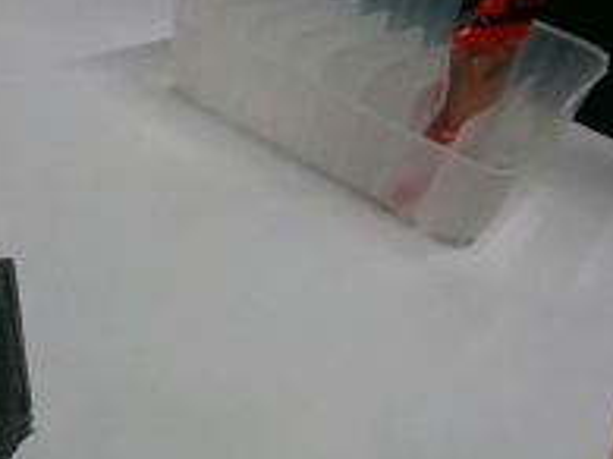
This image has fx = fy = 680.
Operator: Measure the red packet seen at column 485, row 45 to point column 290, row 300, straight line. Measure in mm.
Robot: Close to 167 millimetres.
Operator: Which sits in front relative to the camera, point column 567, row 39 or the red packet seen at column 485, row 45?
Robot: The red packet seen at column 485, row 45 sits closer.
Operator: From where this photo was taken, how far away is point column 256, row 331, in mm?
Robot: I'd estimate 270 millimetres.
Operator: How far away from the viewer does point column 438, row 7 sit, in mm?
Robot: Roughly 448 millimetres.
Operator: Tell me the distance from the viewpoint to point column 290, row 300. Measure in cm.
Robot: About 29.2 centimetres.
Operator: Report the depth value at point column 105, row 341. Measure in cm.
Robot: About 24.4 centimetres from the camera.
